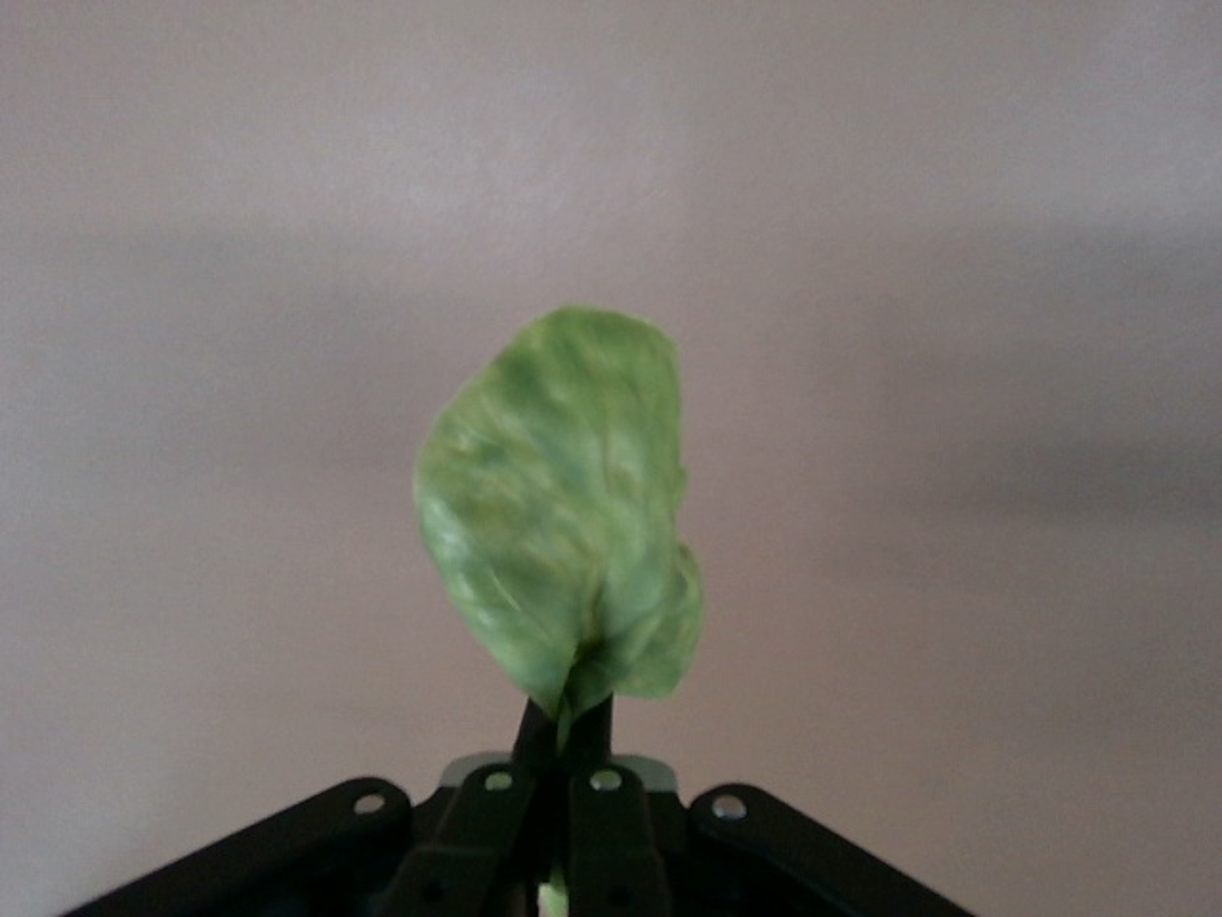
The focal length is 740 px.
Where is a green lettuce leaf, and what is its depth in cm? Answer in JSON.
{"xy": [548, 482], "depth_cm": 12.4}
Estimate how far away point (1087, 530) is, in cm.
38.4
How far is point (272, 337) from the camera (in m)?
0.44
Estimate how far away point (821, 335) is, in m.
0.38
